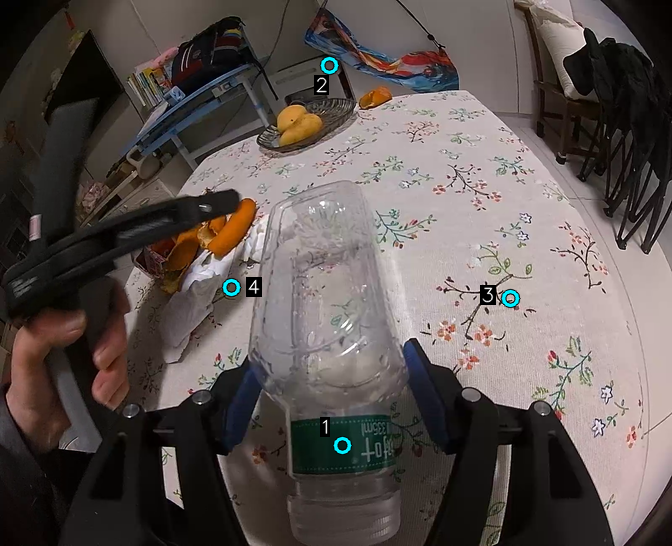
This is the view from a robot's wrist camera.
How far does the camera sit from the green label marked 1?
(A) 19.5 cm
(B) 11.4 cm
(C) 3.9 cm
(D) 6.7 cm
(D) 6.7 cm

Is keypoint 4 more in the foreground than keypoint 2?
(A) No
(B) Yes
(B) Yes

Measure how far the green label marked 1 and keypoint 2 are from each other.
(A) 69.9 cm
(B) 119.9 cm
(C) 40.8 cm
(B) 119.9 cm

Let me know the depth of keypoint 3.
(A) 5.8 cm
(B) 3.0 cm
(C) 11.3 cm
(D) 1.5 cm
(C) 11.3 cm

